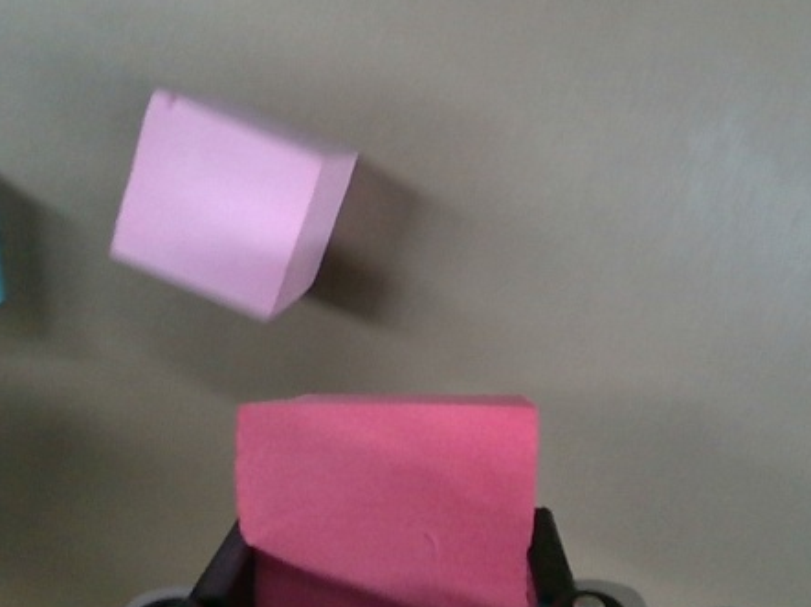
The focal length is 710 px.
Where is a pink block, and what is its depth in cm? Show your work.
Pixel: (232, 197)
Edge pixels: (196, 293), (257, 119)
Size in the image = √((257 − 196)² + (293 − 119)²) = 184 px
Actual size ≈ 6.4 cm
Distance from the camera = focal length × actual size ÷ size in the image = 710 × 6.4 ÷ 184 = 24.7 cm
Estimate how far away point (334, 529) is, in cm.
13.2
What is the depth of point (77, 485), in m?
0.333
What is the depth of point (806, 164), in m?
0.279
